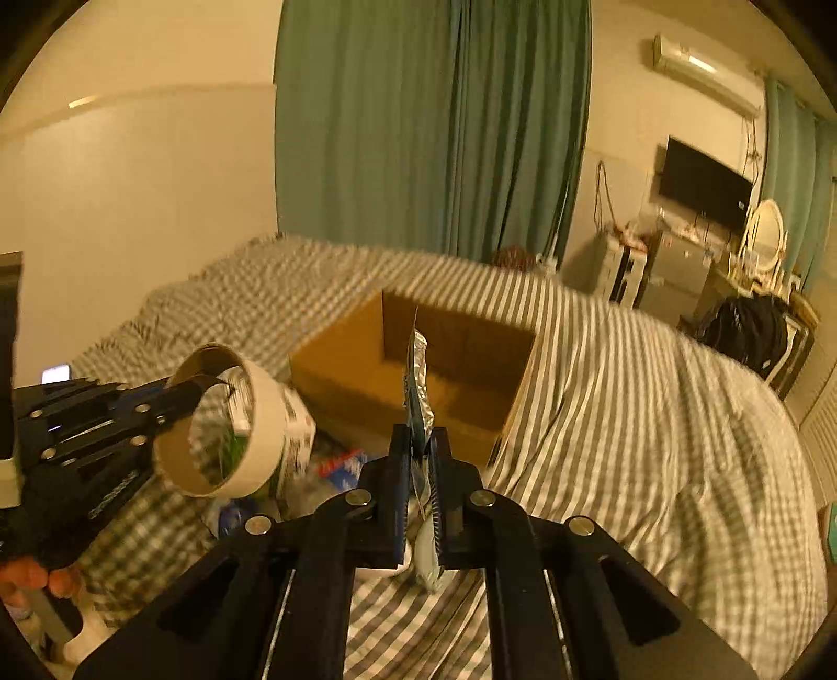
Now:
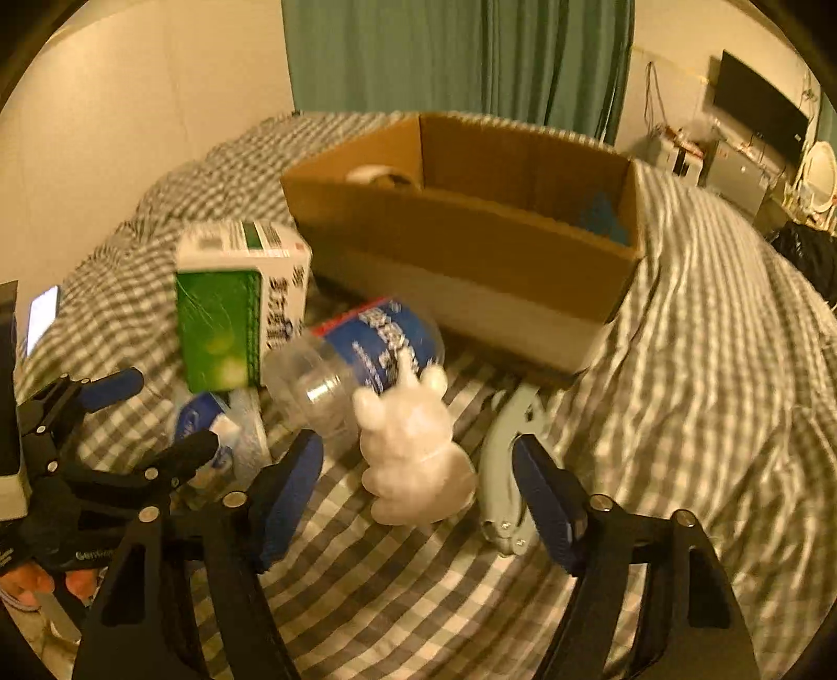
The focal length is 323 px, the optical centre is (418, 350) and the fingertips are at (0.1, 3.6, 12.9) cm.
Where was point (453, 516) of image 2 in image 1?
[401, 575]
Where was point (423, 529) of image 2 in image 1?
[384, 581]
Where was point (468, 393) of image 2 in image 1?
[409, 505]
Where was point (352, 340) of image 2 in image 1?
[342, 478]
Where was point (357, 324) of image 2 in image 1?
[344, 469]
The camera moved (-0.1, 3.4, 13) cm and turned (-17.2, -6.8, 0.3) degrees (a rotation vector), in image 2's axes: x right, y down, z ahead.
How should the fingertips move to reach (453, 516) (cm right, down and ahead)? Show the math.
Match in image 1: (401, 575)
Lens distortion: too large to triangulate
Estimated depth ≈ 15.1 cm
Right of the camera ≈ 1.8 cm
Down from the camera ≈ 8.6 cm
Offset = (right, down, depth) − fingertips = (1.8, 8.6, 15.1) − (0.1, 3.6, 12.9) = (1.7, 5.0, 2.2) cm
Would closing now pinch that exact spot? no
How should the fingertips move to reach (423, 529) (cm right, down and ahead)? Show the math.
Match in image 1: (384, 581)
Lens distortion: too large to triangulate
Estimated depth ≈ 14.5 cm
Right of the camera ≈ 0.3 cm
Down from the camera ≈ 9.0 cm
Offset = (right, down, depth) − fingertips = (0.3, 9.0, 14.5) − (0.1, 3.6, 12.9) = (0.2, 5.4, 1.6) cm
Would closing now pinch that exact spot? no
